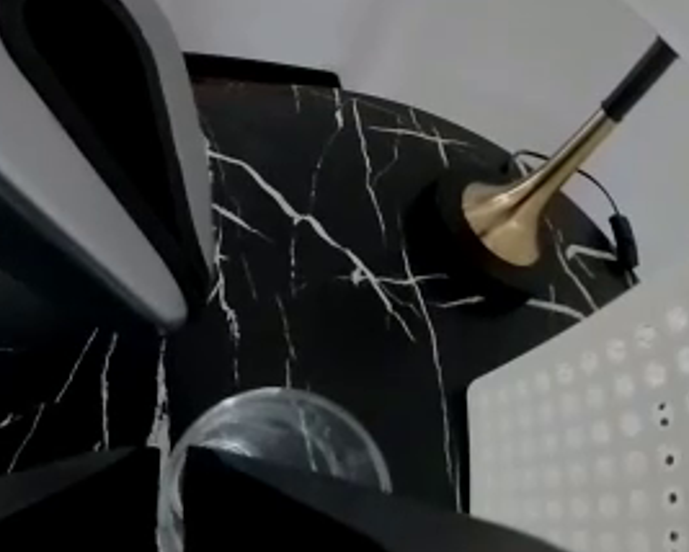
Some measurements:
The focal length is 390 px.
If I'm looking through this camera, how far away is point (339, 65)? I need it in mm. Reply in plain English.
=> The z-distance from the camera to point (339, 65) is 1476 mm.
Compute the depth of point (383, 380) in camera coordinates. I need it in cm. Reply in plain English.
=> The z-distance from the camera to point (383, 380) is 26.6 cm.
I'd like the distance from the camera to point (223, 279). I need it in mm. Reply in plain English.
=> The camera is separated from point (223, 279) by 253 mm.
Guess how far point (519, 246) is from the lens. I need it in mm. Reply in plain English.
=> The range from the camera to point (519, 246) is 335 mm.
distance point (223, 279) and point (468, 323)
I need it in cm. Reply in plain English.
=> Point (468, 323) lies at a distance from point (223, 279) of about 18.9 cm.
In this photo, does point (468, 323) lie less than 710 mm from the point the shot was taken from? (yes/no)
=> Yes.
